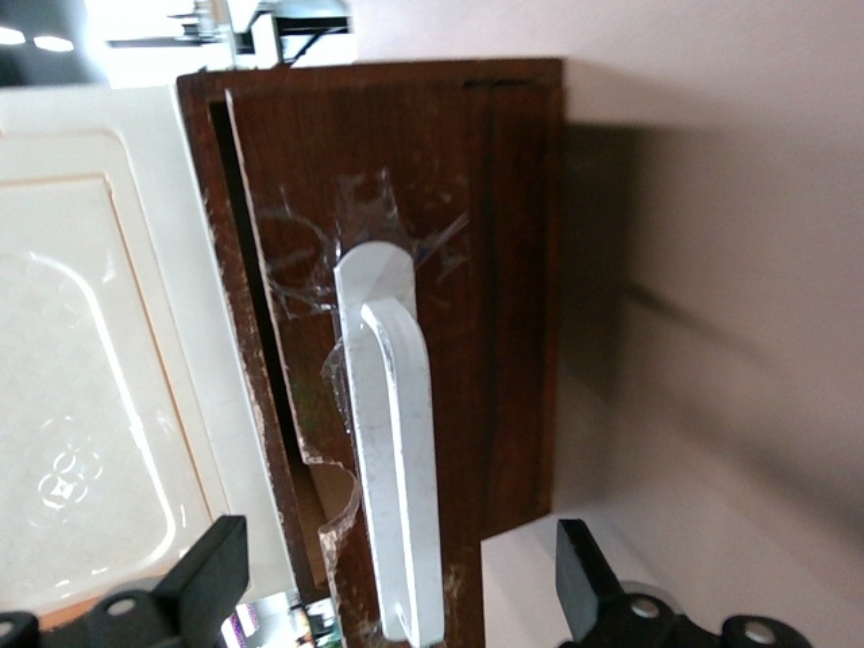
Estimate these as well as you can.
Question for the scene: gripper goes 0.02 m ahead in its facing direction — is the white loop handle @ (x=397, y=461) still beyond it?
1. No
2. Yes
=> 2
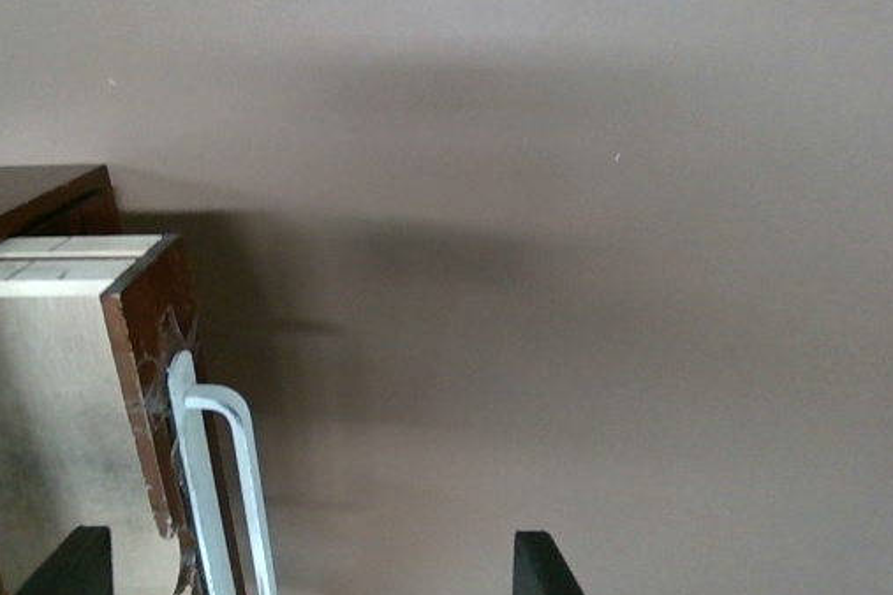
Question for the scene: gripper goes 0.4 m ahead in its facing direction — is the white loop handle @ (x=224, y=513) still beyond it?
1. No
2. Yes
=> 1
